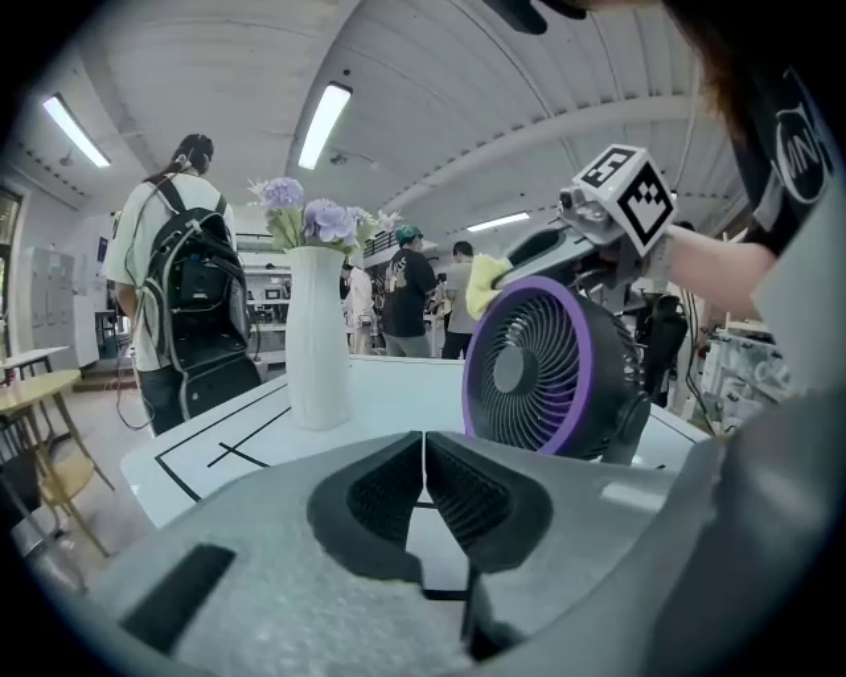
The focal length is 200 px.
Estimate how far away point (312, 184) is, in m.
2.468
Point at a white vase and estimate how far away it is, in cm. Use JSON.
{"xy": [315, 339], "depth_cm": 23.2}
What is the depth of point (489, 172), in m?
2.307
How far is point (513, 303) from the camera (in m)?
0.177
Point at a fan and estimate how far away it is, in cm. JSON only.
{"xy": [553, 374], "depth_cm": 13.0}
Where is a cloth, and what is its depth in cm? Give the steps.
Pixel: (410, 278)
Edges: (406, 336), (413, 251)
Span in pixels = sqrt((413 - 406)^2 + (336 - 251)^2) = 85 px
True span: about 61.4 cm
Distance = focal length * true span / span in pixels = 200 * 61.4 / 85 = 144.5 cm
